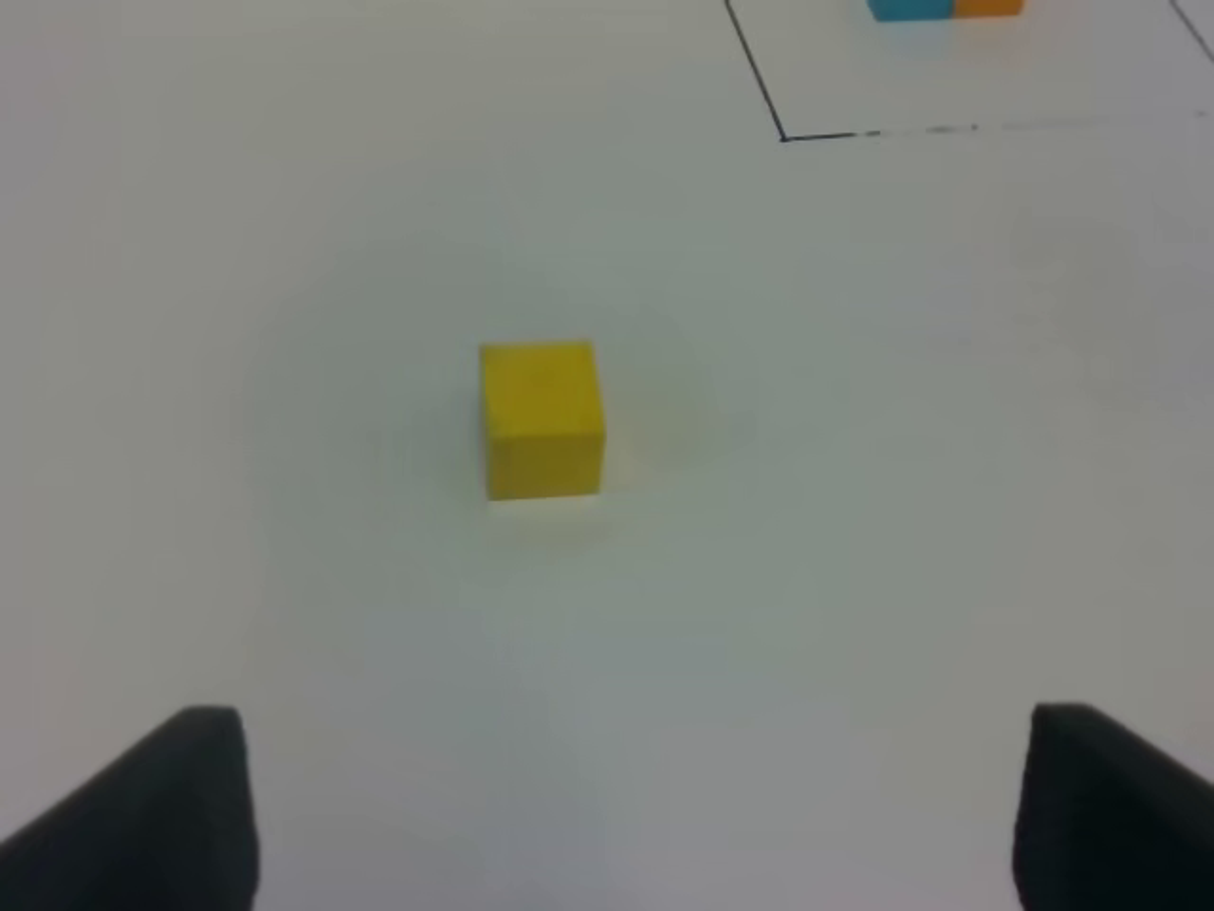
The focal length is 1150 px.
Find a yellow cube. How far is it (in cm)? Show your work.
Pixel: (545, 435)
Edge pixels: (539, 343), (547, 497)
Size in pixels = √((547 − 539)² + (497 − 343)²) = 154 px
Physical size ≈ 5.3 cm
Distance = focal length × physical size / size in pixels = 1150 × 5.3 / 154 = 39.6 cm
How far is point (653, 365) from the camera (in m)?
0.437
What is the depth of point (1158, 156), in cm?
51.4
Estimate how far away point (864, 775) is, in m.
0.352
